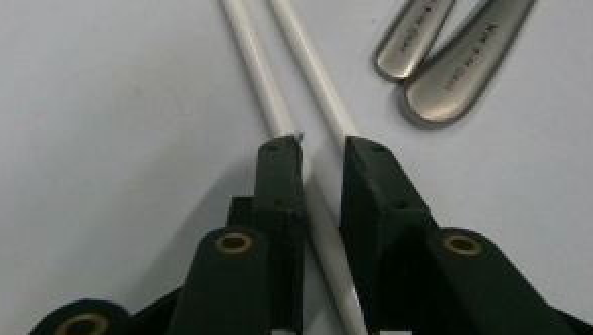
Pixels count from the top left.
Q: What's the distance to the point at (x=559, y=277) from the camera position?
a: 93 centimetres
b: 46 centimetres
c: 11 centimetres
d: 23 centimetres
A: c
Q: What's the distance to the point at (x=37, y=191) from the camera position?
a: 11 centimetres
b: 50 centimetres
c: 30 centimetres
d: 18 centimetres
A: a
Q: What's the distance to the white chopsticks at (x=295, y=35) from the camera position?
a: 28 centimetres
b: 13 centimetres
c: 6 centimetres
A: b
